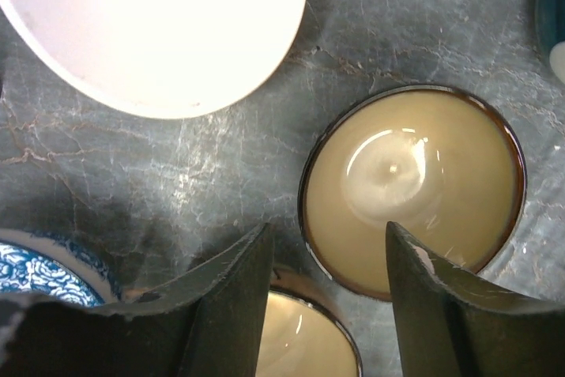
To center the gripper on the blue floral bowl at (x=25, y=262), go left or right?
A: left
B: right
A: left
